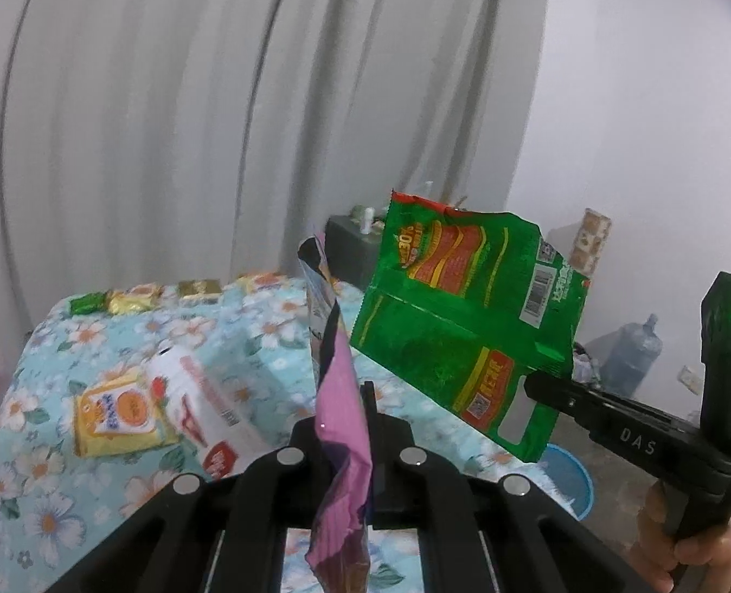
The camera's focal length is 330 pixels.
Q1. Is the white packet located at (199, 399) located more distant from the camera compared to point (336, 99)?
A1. No.

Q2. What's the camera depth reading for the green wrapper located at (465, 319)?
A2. From the viewpoint of this photo, the green wrapper located at (465, 319) is 9.1in away.

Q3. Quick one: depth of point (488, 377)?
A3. From the look of it, point (488, 377) is 8.5in from the camera.

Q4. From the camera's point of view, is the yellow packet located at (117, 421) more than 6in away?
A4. Yes.

